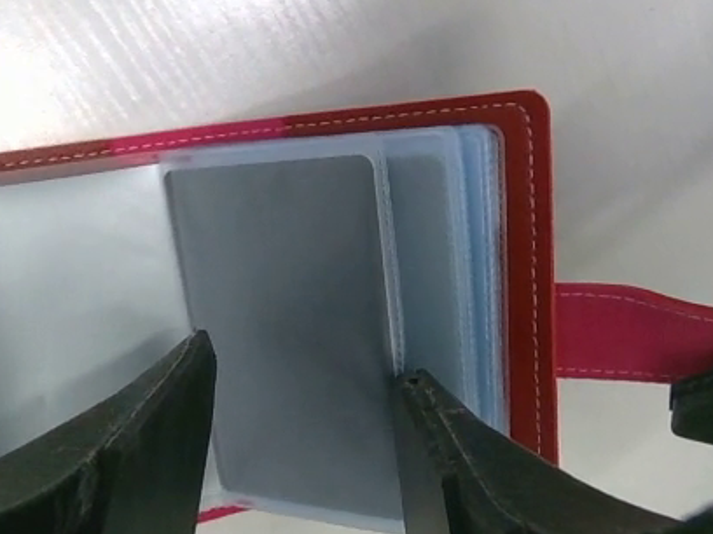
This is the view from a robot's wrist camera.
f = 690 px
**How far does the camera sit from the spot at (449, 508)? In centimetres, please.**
7.9

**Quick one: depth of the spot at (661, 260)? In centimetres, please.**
21.1

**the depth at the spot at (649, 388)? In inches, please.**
8.6

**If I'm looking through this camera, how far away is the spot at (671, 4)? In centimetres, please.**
19.4

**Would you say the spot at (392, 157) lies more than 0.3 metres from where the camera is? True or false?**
False.

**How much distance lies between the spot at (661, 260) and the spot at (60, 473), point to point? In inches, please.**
7.2

